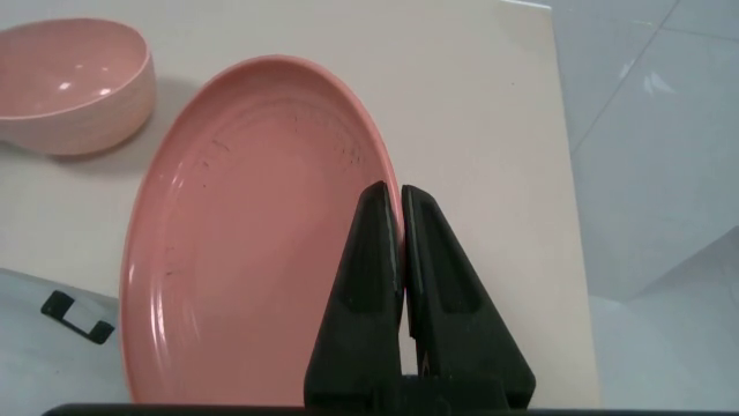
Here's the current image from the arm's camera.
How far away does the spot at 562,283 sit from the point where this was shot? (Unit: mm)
334
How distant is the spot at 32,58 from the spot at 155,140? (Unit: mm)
119
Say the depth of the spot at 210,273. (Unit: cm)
19.2
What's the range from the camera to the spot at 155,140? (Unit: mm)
385
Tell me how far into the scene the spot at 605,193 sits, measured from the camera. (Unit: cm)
85.5
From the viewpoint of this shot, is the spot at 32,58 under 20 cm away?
No
